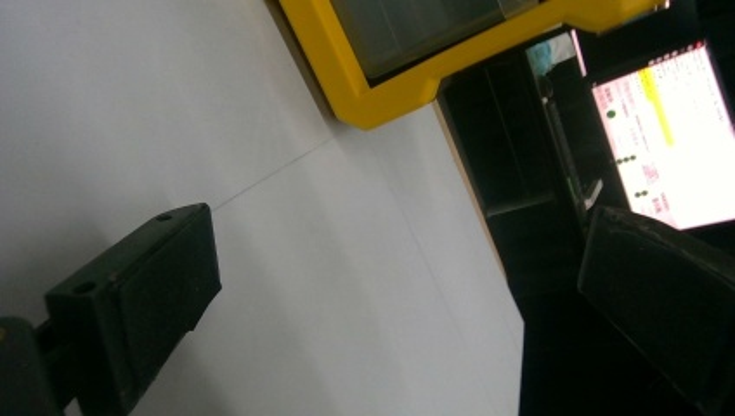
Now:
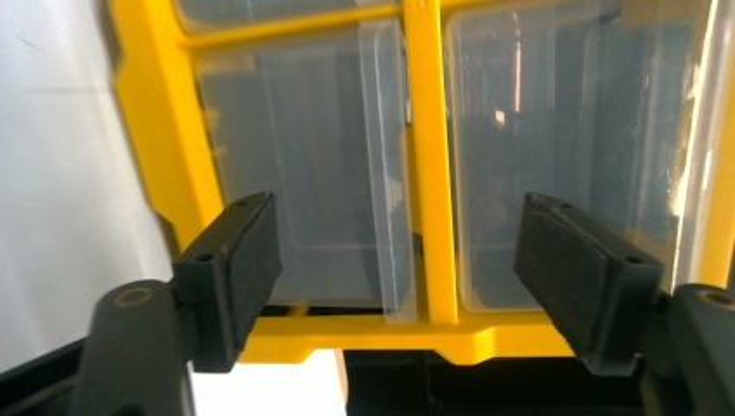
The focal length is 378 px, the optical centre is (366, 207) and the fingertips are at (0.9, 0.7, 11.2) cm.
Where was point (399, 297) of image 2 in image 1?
out of view
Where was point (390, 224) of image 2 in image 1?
out of view
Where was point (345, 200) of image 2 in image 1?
out of view
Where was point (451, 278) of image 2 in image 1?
out of view
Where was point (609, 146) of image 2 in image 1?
out of view
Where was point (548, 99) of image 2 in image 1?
out of view
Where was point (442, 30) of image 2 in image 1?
out of view
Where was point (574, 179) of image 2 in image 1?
out of view
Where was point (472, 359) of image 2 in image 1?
[621, 10]
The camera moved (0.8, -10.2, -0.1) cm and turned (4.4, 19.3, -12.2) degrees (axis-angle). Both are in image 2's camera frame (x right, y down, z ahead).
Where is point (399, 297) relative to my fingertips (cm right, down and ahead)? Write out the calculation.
Match in image 1: out of view, so can't triangulate
Depth by eye: about 15.4 cm
Right of the camera = (x - centre x) * depth / focal length = (399 - 366) * 15.4 / 378 = 1.3 cm
Down from the camera = (y - centre y) * depth / focal length = (297 - 207) * 15.4 / 378 = 3.7 cm
Offset = (right, down, depth) - fingertips = (1.3, 3.7, 15.4) - (0.9, 0.7, 11.2) = (0.4, 3.0, 4.2) cm
Is that point where the fingertips would close? no
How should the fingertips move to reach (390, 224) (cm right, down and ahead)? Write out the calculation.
Match in image 1: out of view, so can't triangulate
Depth by eye: about 14.5 cm
Right of the camera = (x - centre x) * depth / focal length = (390 - 366) * 14.5 / 378 = 0.9 cm
Down from the camera = (y - centre y) * depth / focal length = (224 - 207) * 14.5 / 378 = 0.7 cm
Offset = (right, down, depth) - fingertips = (0.9, 0.7, 14.5) - (0.9, 0.7, 11.2) = (0.0, 0.0, 3.3) cm
Is that point where the fingertips would close? no
